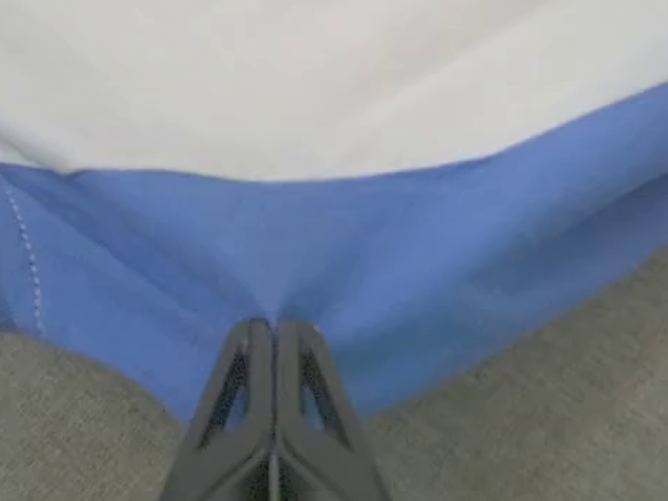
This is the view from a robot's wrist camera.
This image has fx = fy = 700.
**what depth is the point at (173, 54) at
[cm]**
20.6 cm from the camera.

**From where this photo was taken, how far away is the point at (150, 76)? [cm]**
The depth is 20.1 cm.

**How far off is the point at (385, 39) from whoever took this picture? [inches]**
Depth: 8.2 in.

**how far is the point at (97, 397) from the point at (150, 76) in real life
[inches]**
I get 3.6 in.

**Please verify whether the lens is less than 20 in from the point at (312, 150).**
Yes

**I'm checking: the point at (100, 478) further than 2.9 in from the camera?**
Yes

